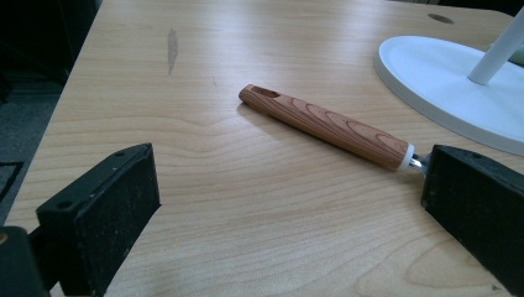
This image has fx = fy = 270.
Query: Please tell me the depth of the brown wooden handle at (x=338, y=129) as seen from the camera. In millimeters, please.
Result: Maybe 172mm.
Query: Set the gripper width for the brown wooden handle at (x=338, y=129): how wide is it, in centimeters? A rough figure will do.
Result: The brown wooden handle at (x=338, y=129): about 2cm.
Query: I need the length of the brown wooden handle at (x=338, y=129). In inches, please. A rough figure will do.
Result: around 5in
